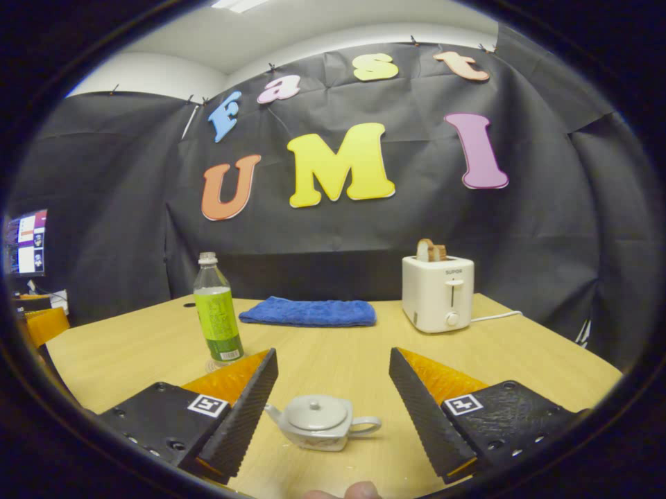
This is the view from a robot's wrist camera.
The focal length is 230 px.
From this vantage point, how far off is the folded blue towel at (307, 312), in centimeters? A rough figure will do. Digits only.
58

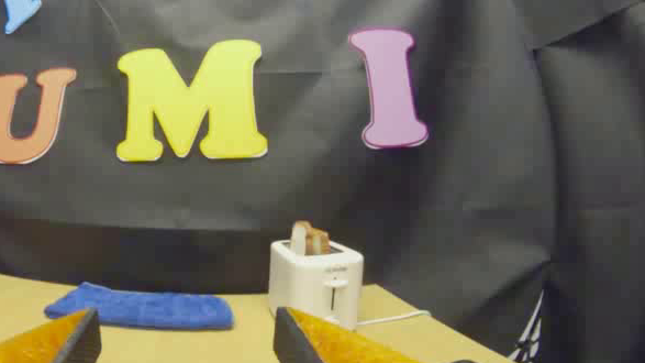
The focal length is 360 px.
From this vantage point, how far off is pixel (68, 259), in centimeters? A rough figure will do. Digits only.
74

